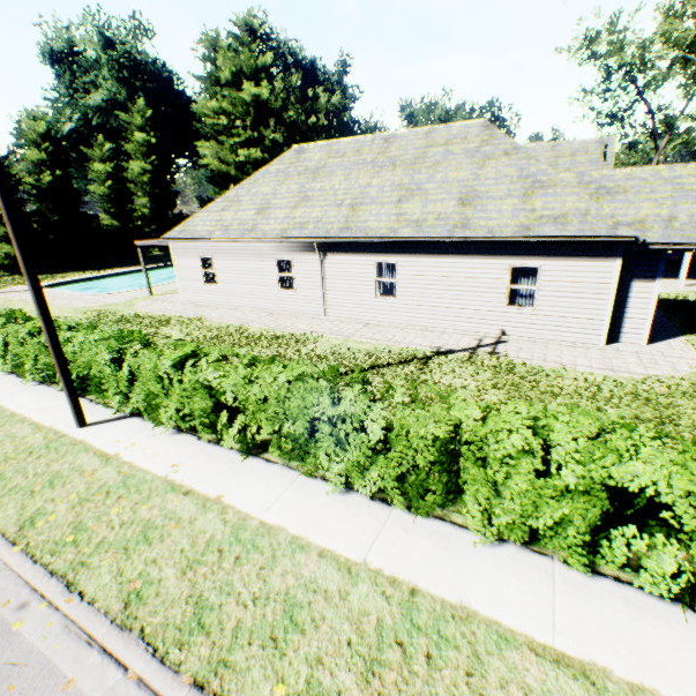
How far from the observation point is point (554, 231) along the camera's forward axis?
11.3 m

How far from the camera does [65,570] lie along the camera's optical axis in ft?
16.7

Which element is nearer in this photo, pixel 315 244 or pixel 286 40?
pixel 315 244

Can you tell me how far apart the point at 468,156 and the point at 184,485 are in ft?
49.4

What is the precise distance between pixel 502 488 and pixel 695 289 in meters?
21.1

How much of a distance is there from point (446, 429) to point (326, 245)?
12.1 metres

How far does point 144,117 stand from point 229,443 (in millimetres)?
49757

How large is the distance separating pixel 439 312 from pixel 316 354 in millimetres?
5172

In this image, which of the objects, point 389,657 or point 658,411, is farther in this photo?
point 658,411

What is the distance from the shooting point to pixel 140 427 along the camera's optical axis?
27.6 ft

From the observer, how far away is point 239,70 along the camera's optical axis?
41651 millimetres

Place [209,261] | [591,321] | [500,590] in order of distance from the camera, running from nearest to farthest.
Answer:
[500,590], [591,321], [209,261]

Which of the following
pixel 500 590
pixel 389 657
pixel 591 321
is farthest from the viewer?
pixel 591 321

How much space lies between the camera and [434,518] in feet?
18.2

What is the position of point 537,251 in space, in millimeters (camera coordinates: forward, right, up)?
(11793, 6146, 3152)

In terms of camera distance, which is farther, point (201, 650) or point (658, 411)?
point (658, 411)

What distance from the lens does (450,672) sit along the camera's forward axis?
3731 millimetres

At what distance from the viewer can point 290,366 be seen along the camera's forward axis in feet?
23.2

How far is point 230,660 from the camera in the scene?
3956mm

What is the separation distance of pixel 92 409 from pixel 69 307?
15095 mm

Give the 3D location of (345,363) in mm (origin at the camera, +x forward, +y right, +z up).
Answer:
(11536, -58, -457)

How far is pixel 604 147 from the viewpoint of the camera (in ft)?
68.5

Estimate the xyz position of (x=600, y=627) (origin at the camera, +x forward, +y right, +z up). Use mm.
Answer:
(4030, 2772, -3054)
